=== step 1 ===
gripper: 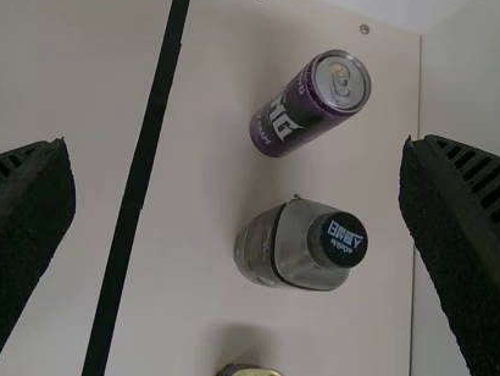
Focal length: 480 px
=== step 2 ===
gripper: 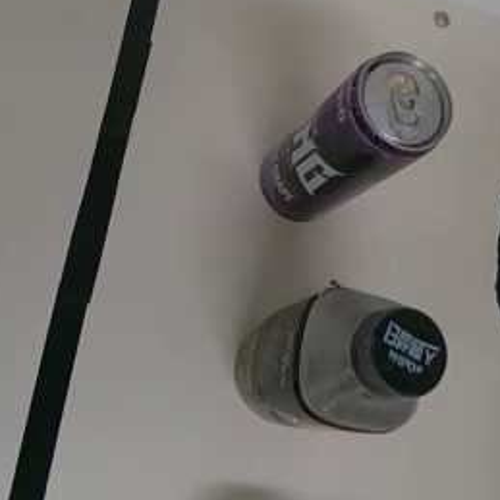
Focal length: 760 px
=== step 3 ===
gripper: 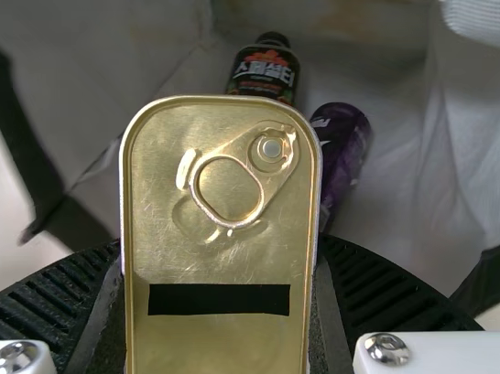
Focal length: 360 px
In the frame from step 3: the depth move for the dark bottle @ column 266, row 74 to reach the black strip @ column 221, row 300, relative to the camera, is closer
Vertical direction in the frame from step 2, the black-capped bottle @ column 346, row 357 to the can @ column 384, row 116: up.
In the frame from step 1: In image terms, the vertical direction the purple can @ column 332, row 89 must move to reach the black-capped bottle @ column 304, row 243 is down.
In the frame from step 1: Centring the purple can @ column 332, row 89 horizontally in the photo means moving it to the left.
